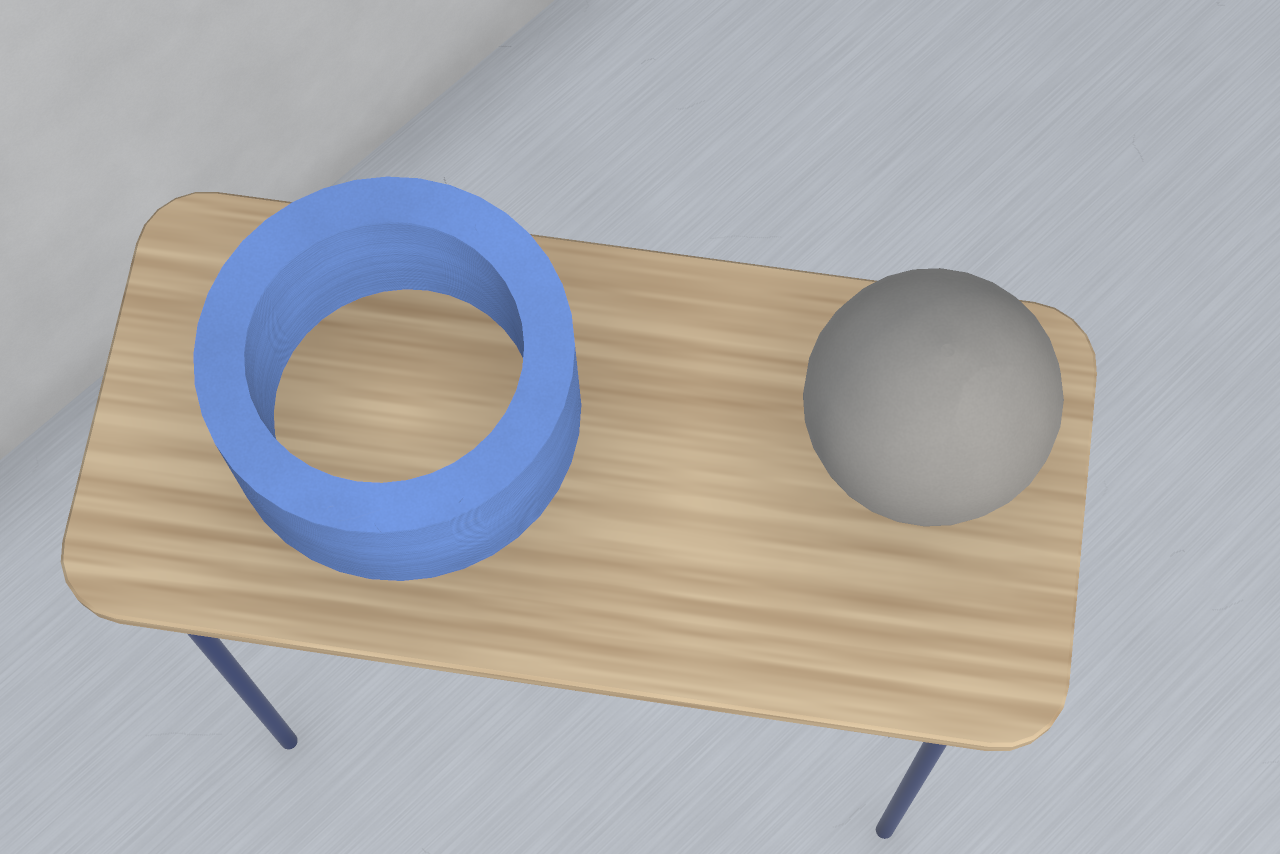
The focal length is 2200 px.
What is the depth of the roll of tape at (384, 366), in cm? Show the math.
True size ≈ 11.2 cm
Endpoints: (364, 179), (408, 579)
Size in pixels = sqrt((408 - 364)^2 + (579 - 179)^2) = 402 px
Distance from the camera = focal length * true size / size in pixels = 2200 * 11.2 / 402 = 61.3 cm
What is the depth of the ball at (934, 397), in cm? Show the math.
True size ≈ 6.9 cm
Endpoints: (806, 376), (1061, 418)
Size in pixels = sqrt((1061 - 806)^2 + (418 - 376)^2) = 258 px
Distance from the camera = focal length * true size / size in pixels = 2200 * 6.9 / 258 = 58.8 cm
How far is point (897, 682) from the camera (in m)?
0.614
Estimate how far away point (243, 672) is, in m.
0.741
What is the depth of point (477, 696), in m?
0.855
